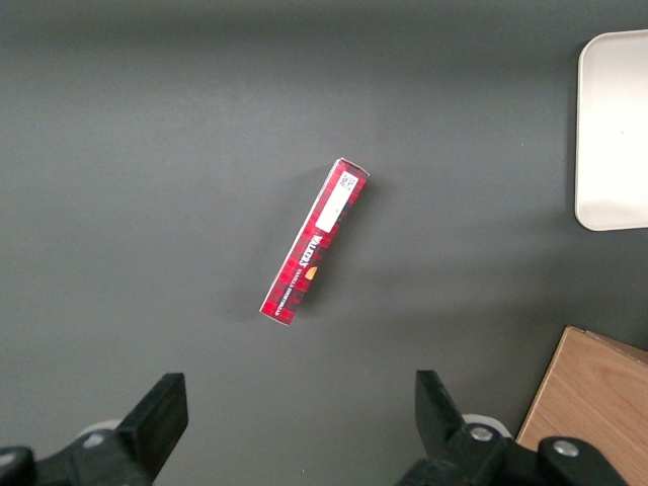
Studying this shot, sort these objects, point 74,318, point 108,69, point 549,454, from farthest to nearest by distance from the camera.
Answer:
point 74,318 → point 108,69 → point 549,454

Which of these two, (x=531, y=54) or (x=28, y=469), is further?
(x=531, y=54)

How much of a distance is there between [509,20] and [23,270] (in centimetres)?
76.4

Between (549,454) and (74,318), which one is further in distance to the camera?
(74,318)

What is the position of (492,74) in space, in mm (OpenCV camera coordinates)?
(226, -238, 533)

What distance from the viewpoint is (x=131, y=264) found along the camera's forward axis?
56.6 cm

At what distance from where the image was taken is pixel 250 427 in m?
0.61

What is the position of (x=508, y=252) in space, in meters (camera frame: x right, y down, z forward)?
(0.266, 0.006, 0.573)

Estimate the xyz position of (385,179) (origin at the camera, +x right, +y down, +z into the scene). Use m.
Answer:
(0.082, -0.097, 0.554)

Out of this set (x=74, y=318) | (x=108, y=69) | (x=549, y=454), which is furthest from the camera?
(x=74, y=318)

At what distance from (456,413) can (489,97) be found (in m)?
0.53

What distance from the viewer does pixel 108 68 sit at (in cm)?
52.4

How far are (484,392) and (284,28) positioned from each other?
0.60 m

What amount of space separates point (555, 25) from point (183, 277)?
2.041ft

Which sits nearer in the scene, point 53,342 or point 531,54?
point 531,54

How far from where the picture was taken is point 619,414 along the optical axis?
18.62 inches

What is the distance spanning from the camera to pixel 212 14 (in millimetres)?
516

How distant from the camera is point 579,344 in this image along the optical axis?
55.3 centimetres

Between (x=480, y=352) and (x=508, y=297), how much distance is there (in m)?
0.10

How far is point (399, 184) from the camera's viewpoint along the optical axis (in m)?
0.56

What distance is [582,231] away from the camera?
1.880 ft

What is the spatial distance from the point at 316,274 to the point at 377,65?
0.30m

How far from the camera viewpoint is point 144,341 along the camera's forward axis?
23.01 inches
